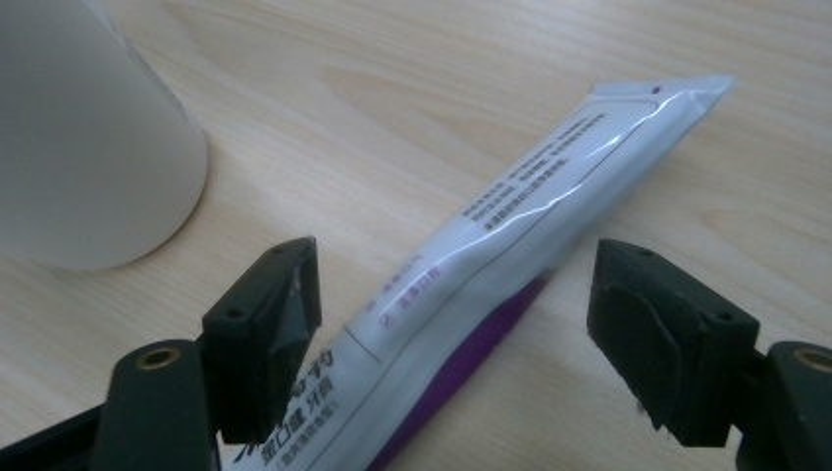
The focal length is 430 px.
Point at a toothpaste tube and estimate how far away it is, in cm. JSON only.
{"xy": [403, 356], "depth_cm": 10.3}
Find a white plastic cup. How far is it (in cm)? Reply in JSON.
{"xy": [104, 154], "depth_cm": 11.3}
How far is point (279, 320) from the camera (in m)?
0.074
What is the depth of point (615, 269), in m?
0.086
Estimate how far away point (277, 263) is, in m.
0.083
